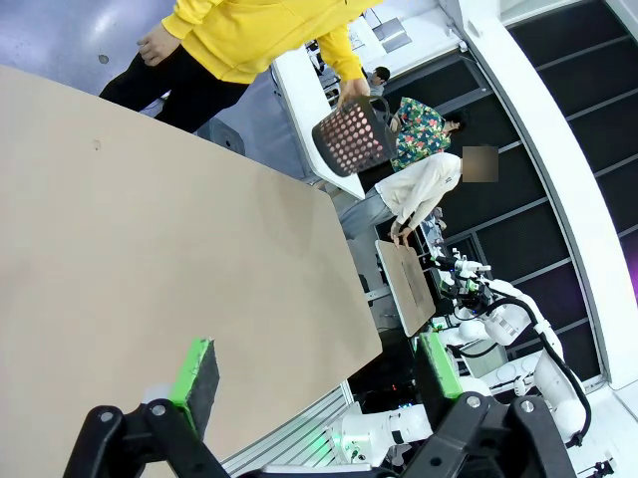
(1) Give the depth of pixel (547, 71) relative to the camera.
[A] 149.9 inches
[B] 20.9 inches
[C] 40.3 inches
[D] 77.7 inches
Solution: A
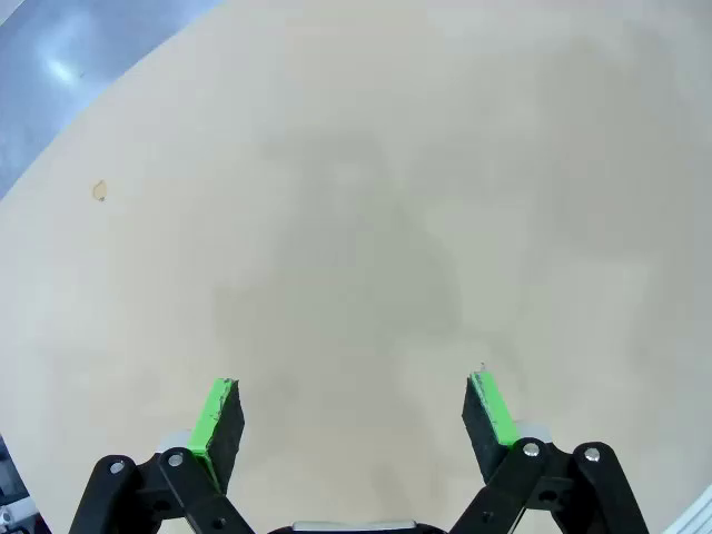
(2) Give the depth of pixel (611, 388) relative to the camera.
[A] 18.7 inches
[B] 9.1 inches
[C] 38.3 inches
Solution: B
